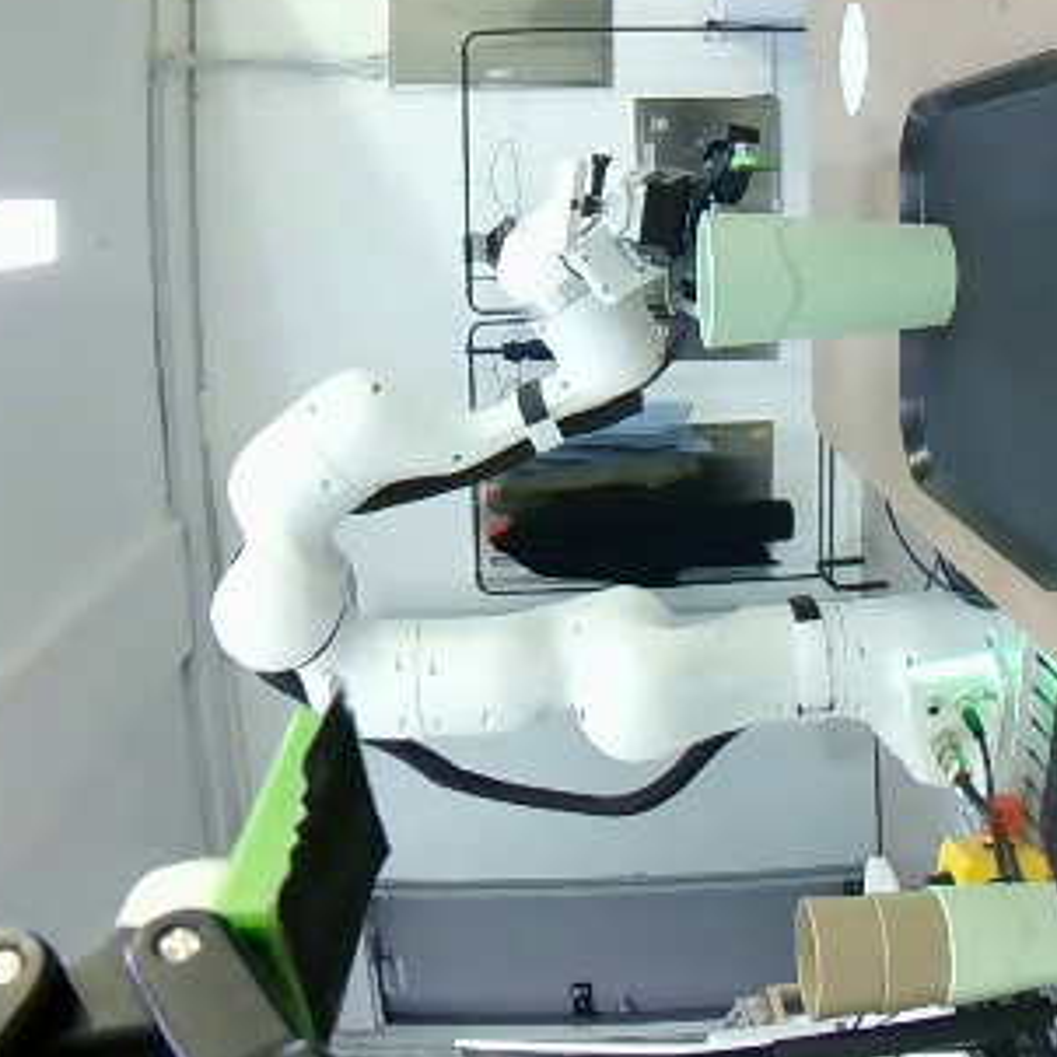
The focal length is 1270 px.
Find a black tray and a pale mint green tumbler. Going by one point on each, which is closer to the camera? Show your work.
Black tray: at (1006, 148), depth ≈ 67.1 cm
Pale mint green tumbler: at (782, 278), depth ≈ 76.4 cm
Comparison: 67.1 < 76.4
Closer to the camera: black tray
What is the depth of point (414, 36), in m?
4.32
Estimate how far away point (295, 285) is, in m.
4.33
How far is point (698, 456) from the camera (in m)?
4.35
